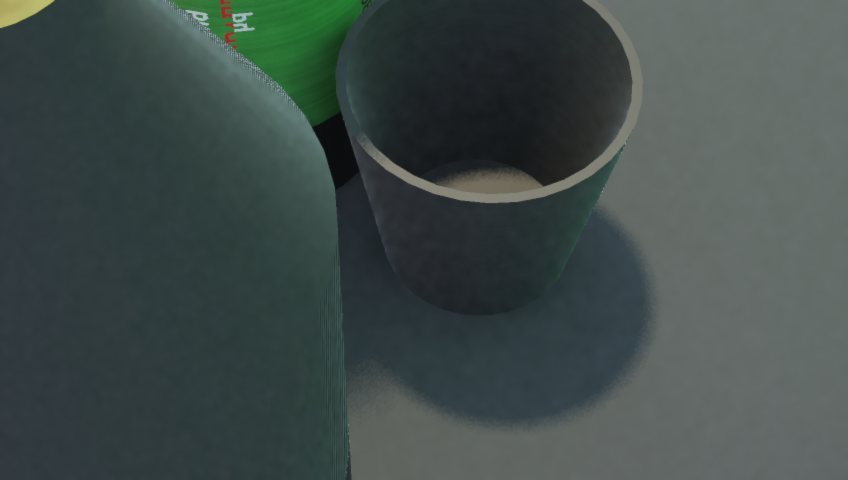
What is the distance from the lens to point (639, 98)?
462 millimetres

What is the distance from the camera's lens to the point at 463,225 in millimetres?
456

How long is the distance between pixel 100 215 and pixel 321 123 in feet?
0.974

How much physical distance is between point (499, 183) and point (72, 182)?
0.338m

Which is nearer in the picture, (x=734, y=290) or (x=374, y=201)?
(x=374, y=201)

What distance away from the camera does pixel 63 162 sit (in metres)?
0.209

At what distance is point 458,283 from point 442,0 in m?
0.086

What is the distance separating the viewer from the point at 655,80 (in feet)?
1.874

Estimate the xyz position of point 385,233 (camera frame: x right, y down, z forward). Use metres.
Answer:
(-0.012, -0.002, 0.498)

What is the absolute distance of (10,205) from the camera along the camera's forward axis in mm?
209

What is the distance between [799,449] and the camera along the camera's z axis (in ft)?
1.616

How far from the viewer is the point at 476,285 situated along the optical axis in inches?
19.47

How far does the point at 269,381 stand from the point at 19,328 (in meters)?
0.040

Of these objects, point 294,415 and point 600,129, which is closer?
point 294,415

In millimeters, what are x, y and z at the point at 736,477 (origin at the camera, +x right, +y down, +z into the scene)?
(94, 71, 487)

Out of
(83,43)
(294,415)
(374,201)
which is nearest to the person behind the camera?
(83,43)

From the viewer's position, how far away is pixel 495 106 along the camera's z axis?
0.528m
